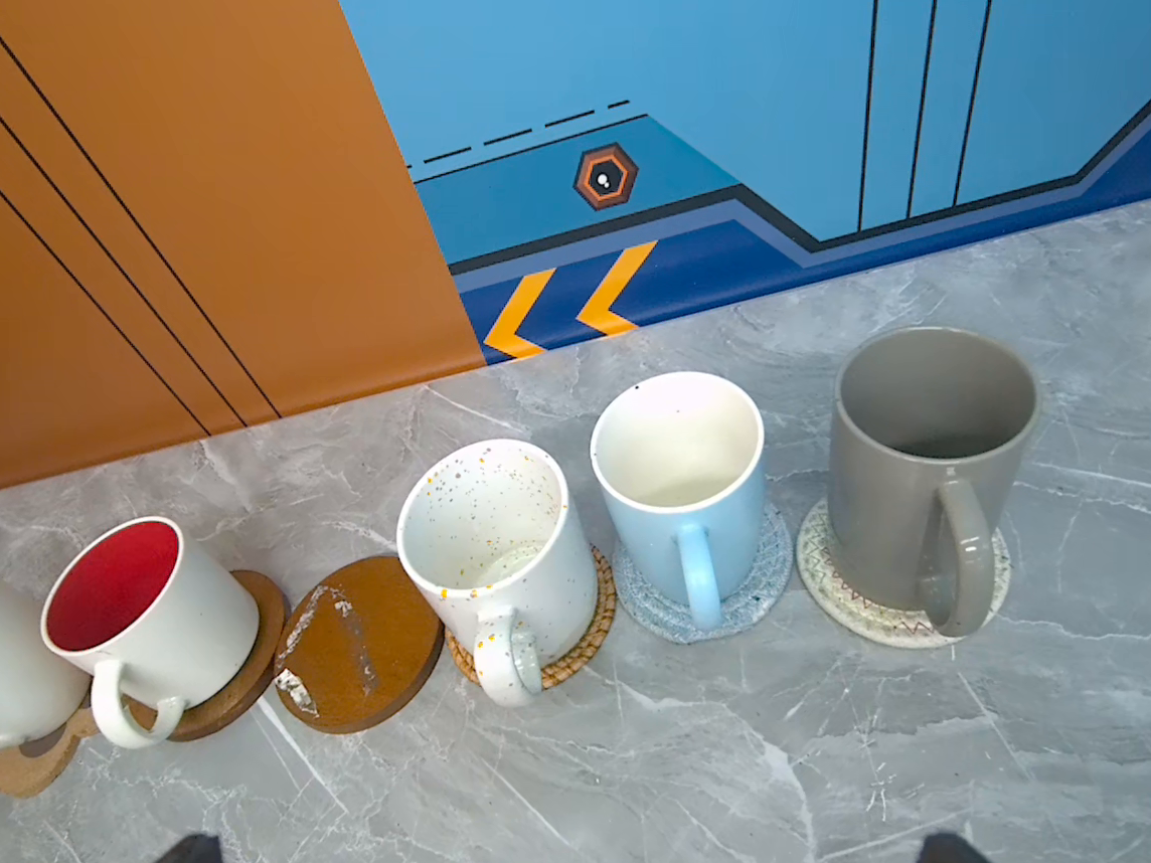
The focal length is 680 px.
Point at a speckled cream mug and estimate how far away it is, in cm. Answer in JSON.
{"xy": [492, 544], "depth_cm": 41.8}
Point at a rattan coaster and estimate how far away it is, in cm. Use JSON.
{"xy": [583, 650], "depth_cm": 38.9}
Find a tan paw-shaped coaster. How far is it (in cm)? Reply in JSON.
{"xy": [21, 765], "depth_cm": 43.1}
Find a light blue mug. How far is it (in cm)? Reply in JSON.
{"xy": [680, 482], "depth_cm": 38.2}
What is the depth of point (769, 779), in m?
0.33
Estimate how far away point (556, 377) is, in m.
0.54
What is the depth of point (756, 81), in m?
0.46
